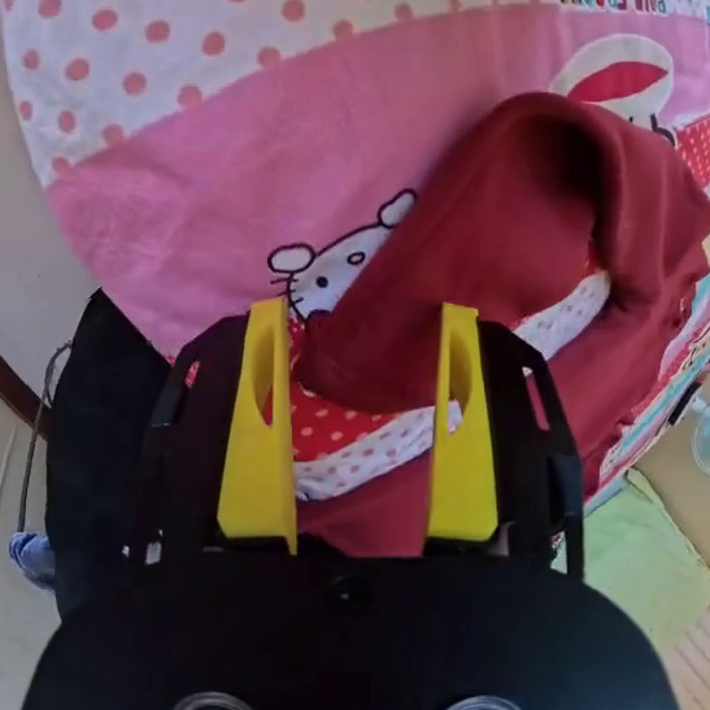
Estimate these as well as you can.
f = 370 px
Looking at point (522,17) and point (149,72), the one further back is point (522,17).
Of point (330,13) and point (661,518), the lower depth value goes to point (330,13).
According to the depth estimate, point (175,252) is 6 in from the camera.
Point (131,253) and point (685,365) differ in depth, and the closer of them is point (131,253).
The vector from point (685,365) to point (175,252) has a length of 52 in.
